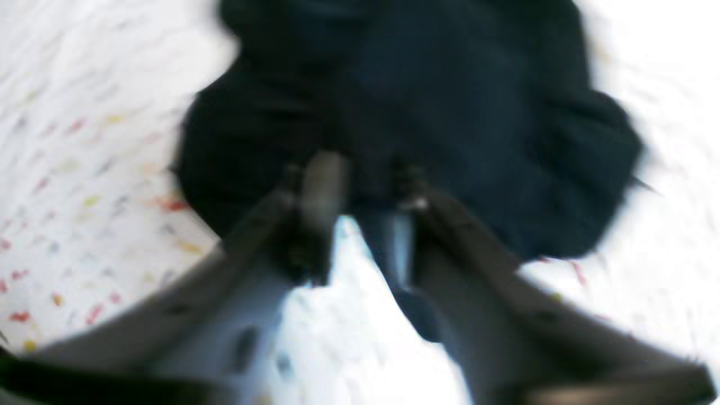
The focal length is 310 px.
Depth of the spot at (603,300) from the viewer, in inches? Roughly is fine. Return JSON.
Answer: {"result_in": 10}
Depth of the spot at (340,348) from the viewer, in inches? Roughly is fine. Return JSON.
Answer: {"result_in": 10}
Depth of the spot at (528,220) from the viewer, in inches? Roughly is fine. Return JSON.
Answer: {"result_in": 9}
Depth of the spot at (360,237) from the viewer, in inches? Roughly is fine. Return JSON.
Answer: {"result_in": 9}
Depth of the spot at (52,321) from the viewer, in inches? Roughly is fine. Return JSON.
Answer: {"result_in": 9}
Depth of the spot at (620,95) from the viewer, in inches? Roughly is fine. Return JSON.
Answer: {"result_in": 10}
